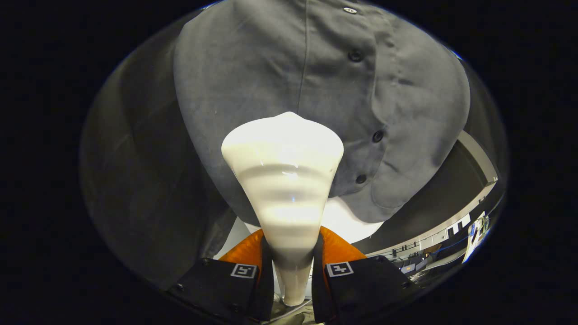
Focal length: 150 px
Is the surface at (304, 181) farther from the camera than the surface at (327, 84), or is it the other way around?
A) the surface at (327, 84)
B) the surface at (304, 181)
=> A) the surface at (327, 84)
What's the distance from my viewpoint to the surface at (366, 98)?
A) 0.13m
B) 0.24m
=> A) 0.13m
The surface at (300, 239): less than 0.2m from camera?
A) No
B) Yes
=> B) Yes
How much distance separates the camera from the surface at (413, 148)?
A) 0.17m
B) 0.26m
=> A) 0.17m
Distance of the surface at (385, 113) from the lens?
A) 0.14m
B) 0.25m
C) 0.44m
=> A) 0.14m
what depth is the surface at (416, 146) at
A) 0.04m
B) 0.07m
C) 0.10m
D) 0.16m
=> D) 0.16m
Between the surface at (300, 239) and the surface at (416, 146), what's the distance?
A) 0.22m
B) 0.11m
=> A) 0.22m
